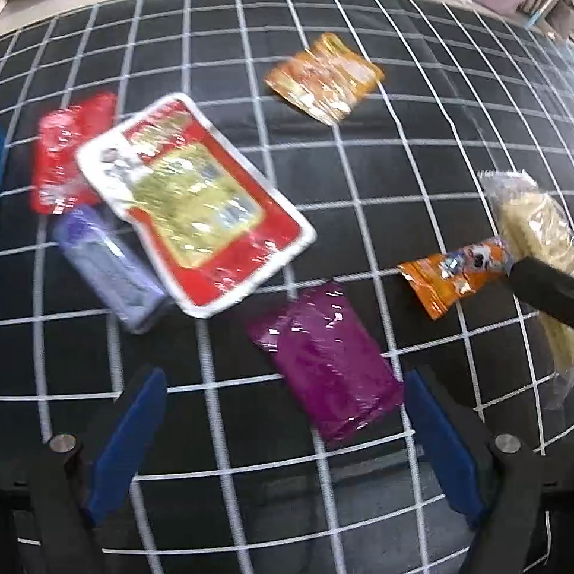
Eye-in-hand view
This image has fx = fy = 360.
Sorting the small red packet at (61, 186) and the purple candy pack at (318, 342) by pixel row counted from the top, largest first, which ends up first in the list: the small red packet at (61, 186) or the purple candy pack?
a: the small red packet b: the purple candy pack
b: the purple candy pack
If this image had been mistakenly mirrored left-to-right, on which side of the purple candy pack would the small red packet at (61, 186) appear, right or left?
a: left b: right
b: right
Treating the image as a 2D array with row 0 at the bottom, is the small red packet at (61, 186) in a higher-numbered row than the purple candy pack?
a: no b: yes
b: yes
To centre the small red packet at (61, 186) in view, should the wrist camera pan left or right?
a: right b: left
b: left
